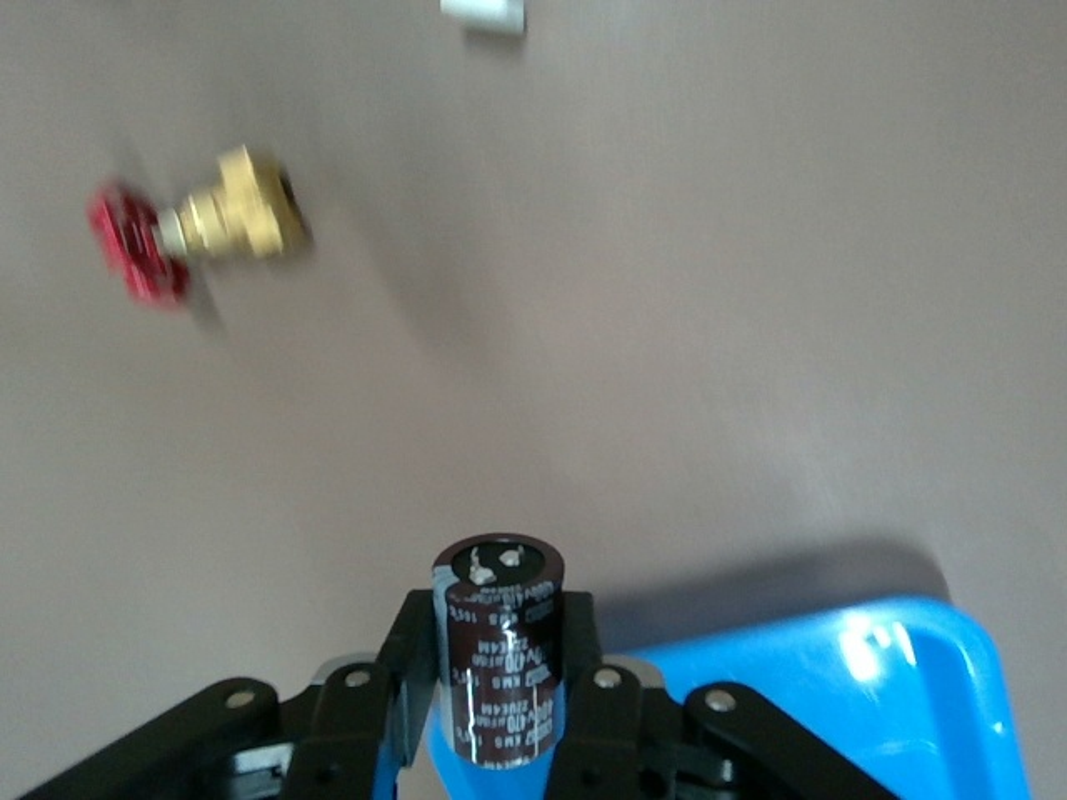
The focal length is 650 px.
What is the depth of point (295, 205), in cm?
28.4
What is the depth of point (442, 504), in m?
0.32
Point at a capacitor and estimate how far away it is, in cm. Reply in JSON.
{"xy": [497, 582], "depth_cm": 13.7}
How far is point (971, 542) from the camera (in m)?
0.28
